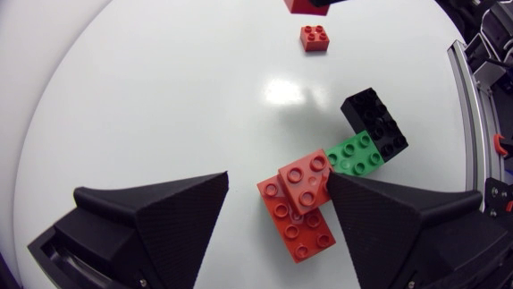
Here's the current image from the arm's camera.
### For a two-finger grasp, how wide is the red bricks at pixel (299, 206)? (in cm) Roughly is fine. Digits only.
3

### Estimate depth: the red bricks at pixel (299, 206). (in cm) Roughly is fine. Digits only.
11

